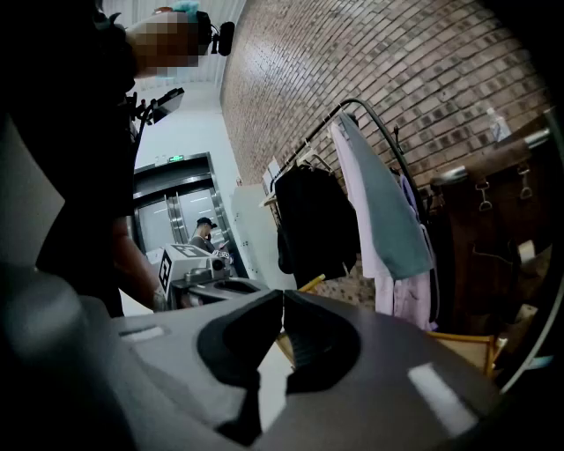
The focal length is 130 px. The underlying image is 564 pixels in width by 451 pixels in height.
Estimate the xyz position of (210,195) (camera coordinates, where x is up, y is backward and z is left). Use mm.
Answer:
(662, -2640, 1601)

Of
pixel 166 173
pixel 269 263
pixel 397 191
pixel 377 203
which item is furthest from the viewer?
pixel 166 173

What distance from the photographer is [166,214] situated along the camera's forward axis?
2192 mm

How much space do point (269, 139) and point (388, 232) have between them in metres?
1.622

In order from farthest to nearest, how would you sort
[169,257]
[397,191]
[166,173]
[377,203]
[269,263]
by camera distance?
[166,173] → [269,263] → [377,203] → [397,191] → [169,257]

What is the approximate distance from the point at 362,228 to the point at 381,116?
2.183ft

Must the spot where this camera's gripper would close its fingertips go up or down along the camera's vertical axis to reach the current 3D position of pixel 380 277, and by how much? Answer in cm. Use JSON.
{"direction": "down", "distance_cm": 16.5}

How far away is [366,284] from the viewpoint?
919mm

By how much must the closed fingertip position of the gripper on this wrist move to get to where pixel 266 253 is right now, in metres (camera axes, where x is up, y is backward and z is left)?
(-0.340, -1.743, 0.238)

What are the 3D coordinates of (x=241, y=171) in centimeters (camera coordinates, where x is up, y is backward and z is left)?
(116.6, -266.9, 92.1)

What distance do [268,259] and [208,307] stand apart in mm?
1847

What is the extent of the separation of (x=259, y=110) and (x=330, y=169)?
1393mm

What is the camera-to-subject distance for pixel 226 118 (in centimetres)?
265.1

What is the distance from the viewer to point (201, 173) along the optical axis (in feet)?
8.314

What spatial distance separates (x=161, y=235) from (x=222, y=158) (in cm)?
210.0

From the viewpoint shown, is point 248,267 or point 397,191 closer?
point 397,191

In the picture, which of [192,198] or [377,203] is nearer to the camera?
[377,203]

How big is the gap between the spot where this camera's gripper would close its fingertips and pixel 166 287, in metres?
0.168

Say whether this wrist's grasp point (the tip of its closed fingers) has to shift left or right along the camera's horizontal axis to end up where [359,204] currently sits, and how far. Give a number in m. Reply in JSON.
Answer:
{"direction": "right", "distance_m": 0.228}

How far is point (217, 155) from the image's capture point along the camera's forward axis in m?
2.627

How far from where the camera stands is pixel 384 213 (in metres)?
0.287

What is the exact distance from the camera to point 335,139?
1.249 feet

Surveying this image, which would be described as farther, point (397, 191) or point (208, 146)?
point (208, 146)

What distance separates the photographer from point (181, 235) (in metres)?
2.277

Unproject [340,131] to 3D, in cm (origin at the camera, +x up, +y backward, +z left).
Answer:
(30.3, -35.8, -18.3)

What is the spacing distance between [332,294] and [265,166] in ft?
5.832

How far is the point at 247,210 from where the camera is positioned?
5.998 ft
